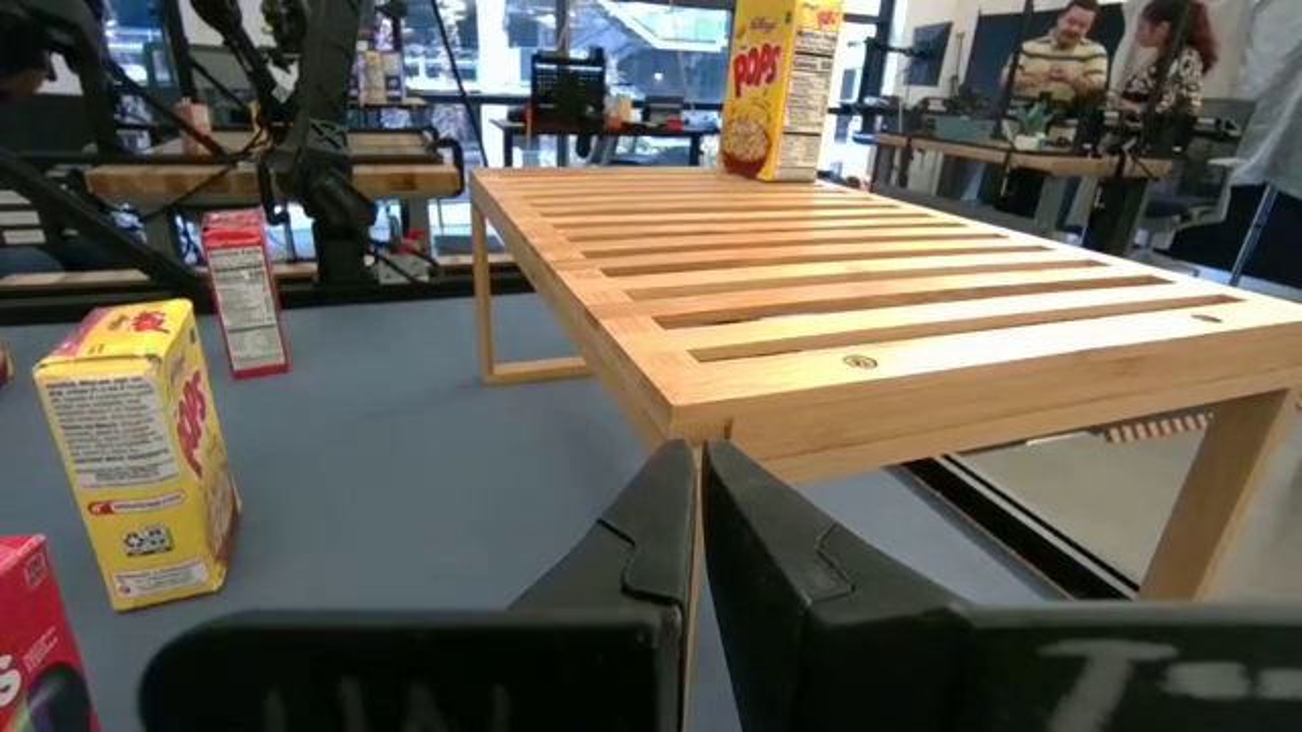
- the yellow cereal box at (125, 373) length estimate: 0.138m
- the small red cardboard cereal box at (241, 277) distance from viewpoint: 0.509m
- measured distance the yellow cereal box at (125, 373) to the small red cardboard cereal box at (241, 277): 0.280m
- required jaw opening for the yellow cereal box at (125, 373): 0.072m
